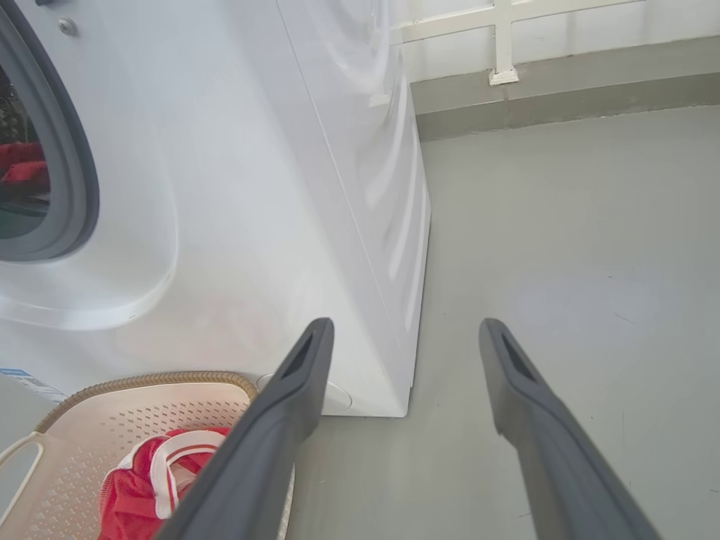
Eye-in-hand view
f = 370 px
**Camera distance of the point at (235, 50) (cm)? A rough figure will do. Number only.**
16

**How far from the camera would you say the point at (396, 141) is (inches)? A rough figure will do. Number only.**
16

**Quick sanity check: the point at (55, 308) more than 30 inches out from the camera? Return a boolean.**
False

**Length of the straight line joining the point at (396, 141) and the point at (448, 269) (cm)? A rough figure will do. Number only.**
23

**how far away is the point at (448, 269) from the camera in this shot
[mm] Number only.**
562

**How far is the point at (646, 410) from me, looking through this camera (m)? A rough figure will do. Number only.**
0.34

